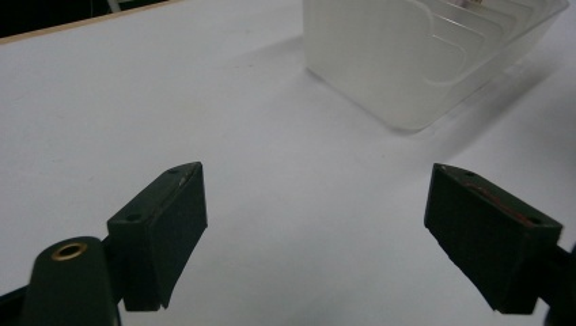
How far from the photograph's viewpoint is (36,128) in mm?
225

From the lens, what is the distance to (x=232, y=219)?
177mm

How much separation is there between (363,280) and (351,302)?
0.014 meters

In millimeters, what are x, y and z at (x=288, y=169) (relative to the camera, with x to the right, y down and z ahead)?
(0, 4, 203)

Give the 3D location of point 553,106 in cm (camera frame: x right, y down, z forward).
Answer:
(23.1, -4.9, 25.4)

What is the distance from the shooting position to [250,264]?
160mm

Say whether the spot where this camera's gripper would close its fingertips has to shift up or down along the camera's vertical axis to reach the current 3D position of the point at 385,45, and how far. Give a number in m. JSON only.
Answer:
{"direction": "up", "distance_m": 0.084}

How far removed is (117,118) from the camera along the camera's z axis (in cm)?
23.3

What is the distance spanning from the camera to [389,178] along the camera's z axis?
0.200 m

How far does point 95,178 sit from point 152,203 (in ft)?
0.510

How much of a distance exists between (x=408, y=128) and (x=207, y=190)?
0.499 feet

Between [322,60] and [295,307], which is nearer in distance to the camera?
[295,307]

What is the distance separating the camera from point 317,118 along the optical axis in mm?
237

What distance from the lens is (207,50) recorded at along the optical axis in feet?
0.990

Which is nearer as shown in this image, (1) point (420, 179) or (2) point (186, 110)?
(1) point (420, 179)

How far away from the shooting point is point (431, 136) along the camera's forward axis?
22.7cm

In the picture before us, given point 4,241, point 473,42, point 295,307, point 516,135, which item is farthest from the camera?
point 473,42

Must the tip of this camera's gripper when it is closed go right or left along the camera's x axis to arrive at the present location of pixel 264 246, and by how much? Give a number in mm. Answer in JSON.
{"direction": "left", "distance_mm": 23}

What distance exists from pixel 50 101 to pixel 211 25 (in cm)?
18.0

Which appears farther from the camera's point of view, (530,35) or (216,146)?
(530,35)

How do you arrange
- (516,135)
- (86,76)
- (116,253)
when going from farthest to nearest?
1. (86,76)
2. (516,135)
3. (116,253)

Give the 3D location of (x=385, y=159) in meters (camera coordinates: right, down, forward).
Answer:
(0.069, -0.003, 0.210)

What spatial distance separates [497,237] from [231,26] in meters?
0.338

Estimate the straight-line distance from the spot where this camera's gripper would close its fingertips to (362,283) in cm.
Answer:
7.5

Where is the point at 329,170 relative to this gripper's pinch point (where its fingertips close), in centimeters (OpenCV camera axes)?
(1.9, -0.3, 9.0)

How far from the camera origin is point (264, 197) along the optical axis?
0.188 m

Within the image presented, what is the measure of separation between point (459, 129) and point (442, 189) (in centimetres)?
17.1
